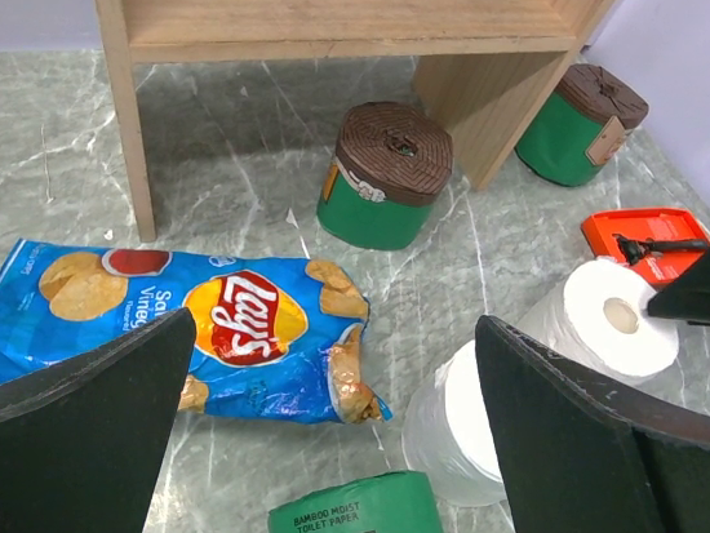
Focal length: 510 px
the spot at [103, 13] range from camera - 0.284 m
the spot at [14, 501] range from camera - 0.072 m
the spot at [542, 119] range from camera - 0.626 m
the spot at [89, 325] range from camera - 0.378 m
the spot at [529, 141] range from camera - 0.651 m
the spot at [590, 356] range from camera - 0.414 m
